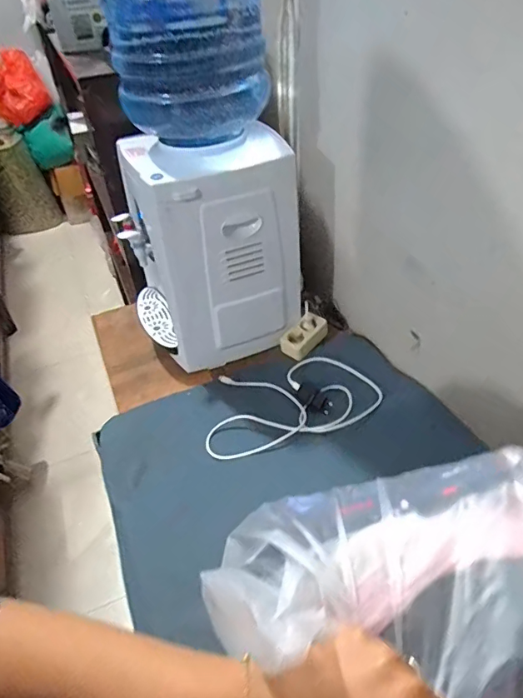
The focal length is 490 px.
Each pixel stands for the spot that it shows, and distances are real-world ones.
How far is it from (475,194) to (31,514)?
1605 mm

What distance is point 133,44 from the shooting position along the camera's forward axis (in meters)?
0.777

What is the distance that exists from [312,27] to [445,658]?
989 mm

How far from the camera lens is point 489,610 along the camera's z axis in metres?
0.298

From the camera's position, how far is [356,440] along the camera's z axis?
85.1cm

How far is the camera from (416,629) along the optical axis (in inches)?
11.84

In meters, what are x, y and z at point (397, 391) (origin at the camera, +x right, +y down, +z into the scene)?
(0.257, 0.081, 0.928)

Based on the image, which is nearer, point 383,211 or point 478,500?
point 478,500

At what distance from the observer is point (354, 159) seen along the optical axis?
915 millimetres

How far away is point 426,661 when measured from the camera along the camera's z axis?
0.961ft

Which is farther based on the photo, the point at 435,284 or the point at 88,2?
the point at 88,2

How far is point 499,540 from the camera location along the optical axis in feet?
1.091

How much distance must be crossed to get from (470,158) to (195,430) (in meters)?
0.657

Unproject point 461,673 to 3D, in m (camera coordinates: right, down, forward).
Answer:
(0.117, 0.189, 0.286)

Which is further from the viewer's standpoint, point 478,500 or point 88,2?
point 88,2

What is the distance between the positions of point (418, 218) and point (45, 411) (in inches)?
73.49

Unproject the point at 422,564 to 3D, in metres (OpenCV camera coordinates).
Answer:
(0.107, 0.144, 0.327)

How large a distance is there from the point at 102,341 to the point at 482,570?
1.036 m

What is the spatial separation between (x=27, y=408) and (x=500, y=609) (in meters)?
2.254

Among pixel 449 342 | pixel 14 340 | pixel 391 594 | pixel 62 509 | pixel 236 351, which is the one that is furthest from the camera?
pixel 14 340

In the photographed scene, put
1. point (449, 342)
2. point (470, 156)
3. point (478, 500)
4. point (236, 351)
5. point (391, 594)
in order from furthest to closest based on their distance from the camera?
point (236, 351)
point (449, 342)
point (470, 156)
point (478, 500)
point (391, 594)

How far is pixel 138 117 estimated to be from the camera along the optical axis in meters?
0.884

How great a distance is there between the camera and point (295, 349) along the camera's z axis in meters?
1.071
